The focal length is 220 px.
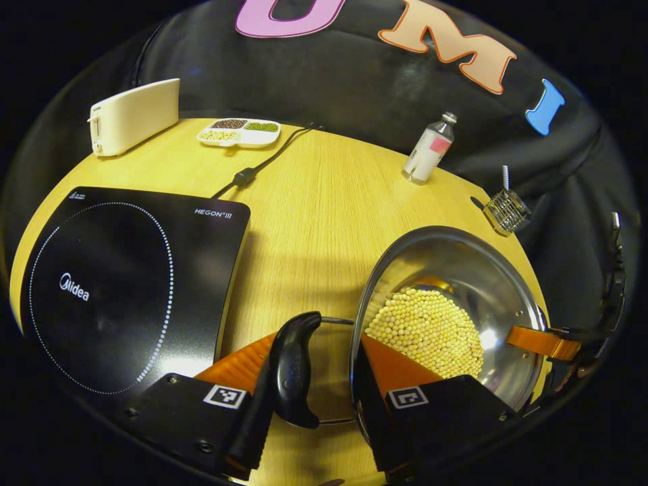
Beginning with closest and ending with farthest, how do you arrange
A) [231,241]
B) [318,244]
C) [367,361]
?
[367,361] → [231,241] → [318,244]

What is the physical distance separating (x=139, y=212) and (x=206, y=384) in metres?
0.157

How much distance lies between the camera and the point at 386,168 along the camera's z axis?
1.354 feet

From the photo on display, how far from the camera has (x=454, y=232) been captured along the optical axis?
0.178 meters

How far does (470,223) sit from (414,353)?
0.355 m

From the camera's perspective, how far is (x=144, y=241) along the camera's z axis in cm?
11.7

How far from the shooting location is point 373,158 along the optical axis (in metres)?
0.423

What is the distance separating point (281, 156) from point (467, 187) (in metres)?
0.507

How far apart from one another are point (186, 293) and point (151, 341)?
0.140ft

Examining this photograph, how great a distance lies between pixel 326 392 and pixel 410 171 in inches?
17.03

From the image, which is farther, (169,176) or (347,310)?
(169,176)

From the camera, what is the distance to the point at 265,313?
0.165m

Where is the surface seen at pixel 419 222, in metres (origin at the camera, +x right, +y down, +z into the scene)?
(0.151, -0.038, 0.317)

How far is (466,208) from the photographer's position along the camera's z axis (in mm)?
415

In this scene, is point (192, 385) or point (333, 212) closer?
point (192, 385)

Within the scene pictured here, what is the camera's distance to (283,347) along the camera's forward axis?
0.099m

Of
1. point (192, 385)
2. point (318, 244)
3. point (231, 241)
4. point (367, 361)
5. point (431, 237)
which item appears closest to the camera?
point (192, 385)

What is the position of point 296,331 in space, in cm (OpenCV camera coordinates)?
(-1.5, 5.6, 11.0)

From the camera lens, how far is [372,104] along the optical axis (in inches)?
15.47

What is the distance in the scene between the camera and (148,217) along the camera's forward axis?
129 millimetres

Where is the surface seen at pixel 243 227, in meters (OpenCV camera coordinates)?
(-0.061, -0.014, 0.154)

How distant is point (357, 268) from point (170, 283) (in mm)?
174

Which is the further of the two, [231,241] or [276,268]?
[276,268]
